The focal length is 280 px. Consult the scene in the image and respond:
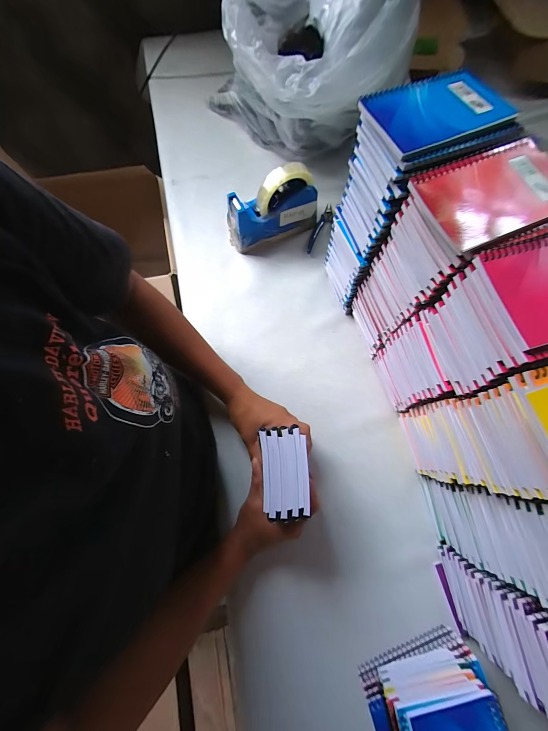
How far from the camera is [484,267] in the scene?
221mm

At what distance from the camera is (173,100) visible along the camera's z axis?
67.3 cm

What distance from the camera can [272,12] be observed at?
449mm

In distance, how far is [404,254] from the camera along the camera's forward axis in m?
0.308

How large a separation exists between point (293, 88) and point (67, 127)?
912 mm

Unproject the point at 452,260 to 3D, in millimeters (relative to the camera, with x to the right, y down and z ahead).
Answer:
(157, -92, 249)

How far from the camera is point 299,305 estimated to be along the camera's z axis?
50.7 centimetres

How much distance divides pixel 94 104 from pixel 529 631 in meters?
1.396

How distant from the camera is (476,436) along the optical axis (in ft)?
0.893

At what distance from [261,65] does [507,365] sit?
0.501 m

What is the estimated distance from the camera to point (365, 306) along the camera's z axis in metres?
0.431

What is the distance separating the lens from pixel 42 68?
2.509ft

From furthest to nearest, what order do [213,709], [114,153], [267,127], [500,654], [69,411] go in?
[114,153] → [213,709] → [267,127] → [500,654] → [69,411]

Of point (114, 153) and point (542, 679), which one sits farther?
point (114, 153)

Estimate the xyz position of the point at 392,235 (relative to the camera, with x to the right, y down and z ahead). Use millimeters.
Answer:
(133, -145, 315)

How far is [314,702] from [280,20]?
1.000 metres

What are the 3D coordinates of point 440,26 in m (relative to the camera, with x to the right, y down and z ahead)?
(0.369, -0.752, 0.626)

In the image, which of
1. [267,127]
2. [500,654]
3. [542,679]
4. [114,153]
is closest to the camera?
[542,679]

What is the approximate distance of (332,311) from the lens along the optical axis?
0.502 meters

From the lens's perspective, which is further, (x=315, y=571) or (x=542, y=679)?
(x=315, y=571)

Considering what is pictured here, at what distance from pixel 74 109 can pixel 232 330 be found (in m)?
0.957

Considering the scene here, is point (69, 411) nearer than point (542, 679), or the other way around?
point (69, 411)

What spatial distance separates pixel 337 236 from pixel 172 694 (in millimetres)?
1306
